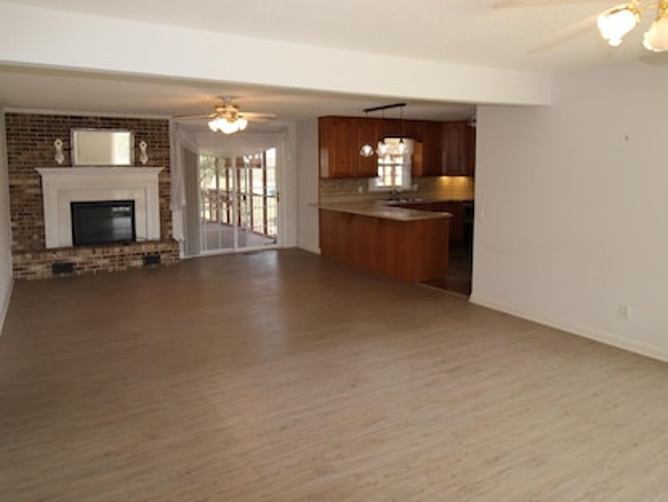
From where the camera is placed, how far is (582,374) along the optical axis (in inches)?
150

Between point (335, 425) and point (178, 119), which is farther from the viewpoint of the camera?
point (178, 119)

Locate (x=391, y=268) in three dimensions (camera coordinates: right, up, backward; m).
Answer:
(0.79, -0.23, -6.84)

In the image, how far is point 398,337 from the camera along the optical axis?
450 centimetres

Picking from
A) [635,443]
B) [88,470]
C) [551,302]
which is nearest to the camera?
[88,470]

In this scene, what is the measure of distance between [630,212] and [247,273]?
4713 mm

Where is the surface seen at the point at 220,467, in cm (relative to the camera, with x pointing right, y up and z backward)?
(-61, -113, -256)

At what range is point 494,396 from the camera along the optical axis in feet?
11.2

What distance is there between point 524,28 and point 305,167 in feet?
19.1

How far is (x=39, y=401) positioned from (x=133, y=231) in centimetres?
467

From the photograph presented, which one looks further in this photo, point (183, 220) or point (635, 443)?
point (183, 220)

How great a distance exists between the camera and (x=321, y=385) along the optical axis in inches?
138

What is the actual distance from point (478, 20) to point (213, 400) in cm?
291

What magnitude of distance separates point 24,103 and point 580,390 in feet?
22.1

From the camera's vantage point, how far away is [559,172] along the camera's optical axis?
15.4 ft

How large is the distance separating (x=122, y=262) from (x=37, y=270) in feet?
3.76

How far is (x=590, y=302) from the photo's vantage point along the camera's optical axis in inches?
180

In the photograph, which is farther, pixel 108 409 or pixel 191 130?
pixel 191 130

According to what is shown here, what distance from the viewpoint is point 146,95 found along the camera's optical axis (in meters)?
5.07

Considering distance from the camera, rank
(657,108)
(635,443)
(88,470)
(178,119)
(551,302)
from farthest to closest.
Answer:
(178,119)
(551,302)
(657,108)
(635,443)
(88,470)

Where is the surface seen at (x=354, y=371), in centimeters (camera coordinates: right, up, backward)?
(15, -91, -376)

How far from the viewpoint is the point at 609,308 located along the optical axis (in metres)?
4.45

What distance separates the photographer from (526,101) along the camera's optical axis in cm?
457
